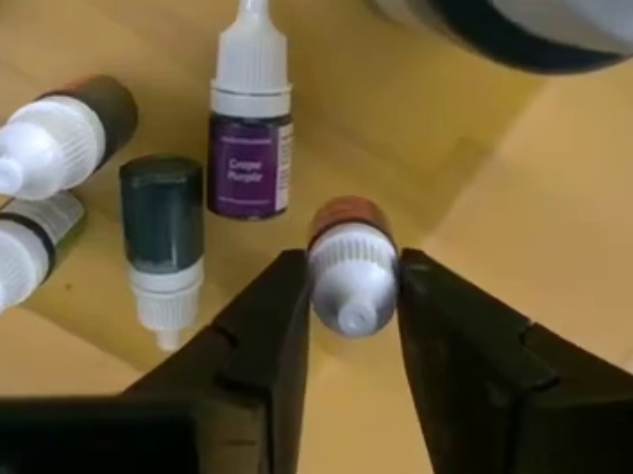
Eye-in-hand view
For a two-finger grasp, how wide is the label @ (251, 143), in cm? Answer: 1.8 centimetres
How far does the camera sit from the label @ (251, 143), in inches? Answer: 4.9 inches
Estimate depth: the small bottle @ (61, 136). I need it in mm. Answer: 110 millimetres
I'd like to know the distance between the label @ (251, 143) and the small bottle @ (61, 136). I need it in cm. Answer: 3.8 centimetres
